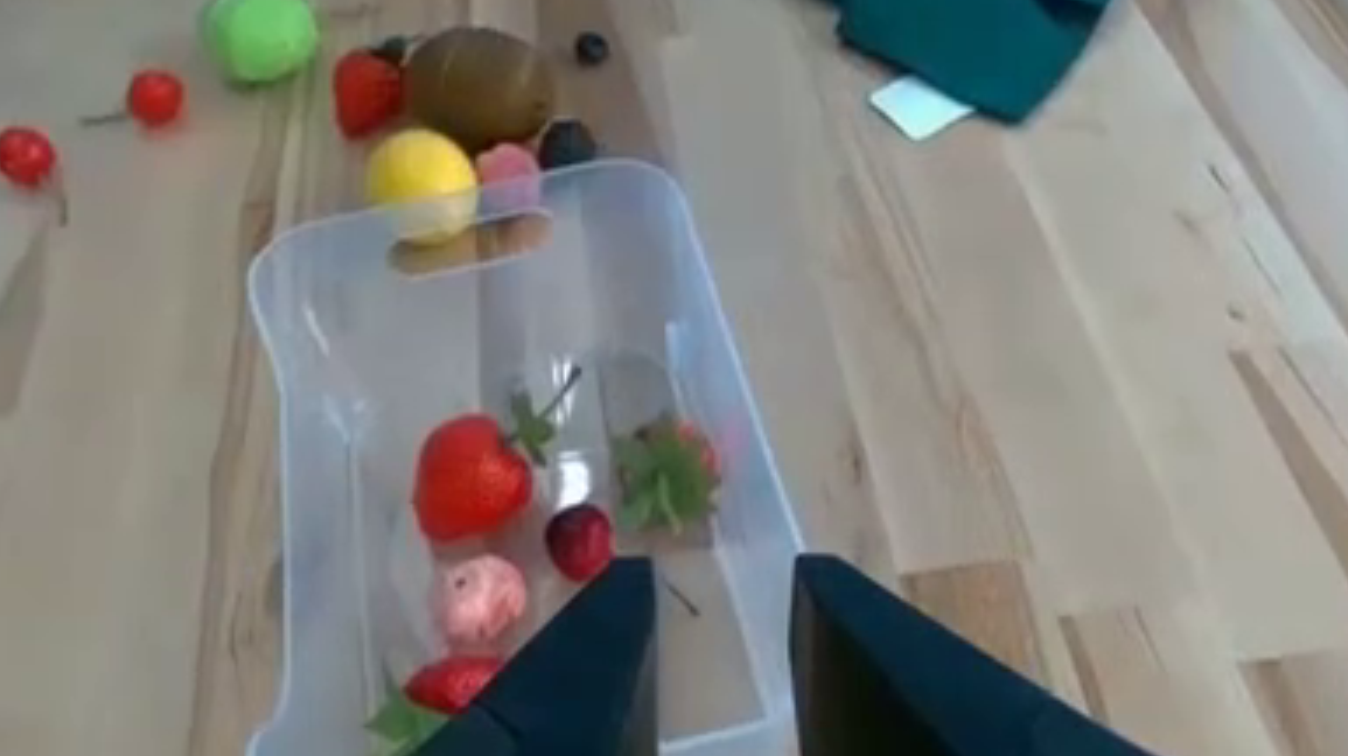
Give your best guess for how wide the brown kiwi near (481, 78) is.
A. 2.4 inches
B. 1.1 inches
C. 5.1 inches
A
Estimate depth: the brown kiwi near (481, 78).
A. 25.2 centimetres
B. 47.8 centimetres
B
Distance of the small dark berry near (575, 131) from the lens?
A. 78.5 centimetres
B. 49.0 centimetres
B
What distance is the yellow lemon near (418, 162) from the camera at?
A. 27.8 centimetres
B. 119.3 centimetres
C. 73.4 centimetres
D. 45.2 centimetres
D
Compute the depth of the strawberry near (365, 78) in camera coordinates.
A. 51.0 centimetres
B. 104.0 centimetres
A
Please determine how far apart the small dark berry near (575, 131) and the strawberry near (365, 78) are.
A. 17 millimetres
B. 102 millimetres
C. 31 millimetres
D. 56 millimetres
B
